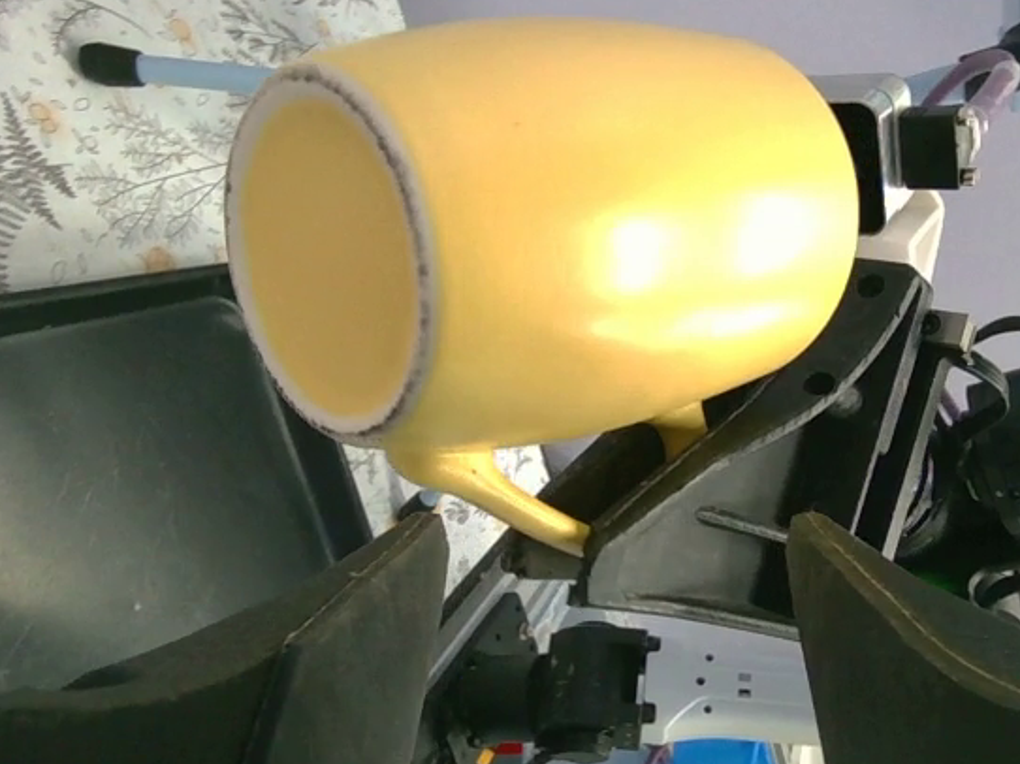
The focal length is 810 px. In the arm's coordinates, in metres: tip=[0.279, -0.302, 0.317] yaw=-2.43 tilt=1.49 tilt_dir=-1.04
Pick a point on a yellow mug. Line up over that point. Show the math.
Yellow mug: pixel (542, 196)
Spot straight below the gripper: (524, 533)
Offset right in the picture ≈ -0.055 m, after correcting for the viewing angle (in raw pixels, the point is right of the landing spot)
Offset up in the picture ≈ 0.026 m
Picture right, in the arm's axes = (cos(yaw), sin(yaw)) = (cos(-2.43), sin(-2.43)) = (-0.757, -0.653)
Picture up, in the arm's axes = (-sin(yaw), cos(yaw)) = (0.653, -0.757)
Move = offset right × picture right + offset up × picture up = -0.055 × (-0.757, -0.653) + 0.026 × (0.653, -0.757) = (0.059, 0.016) m
Target = tip + move = (0.279, -0.302) + (0.059, 0.016) = (0.338, -0.286) m
Distance to move = √(0.059² + 0.016²) = 0.061 m
Lined up already (within 0.02 m)? 0.061 ≥ 0.02, so no
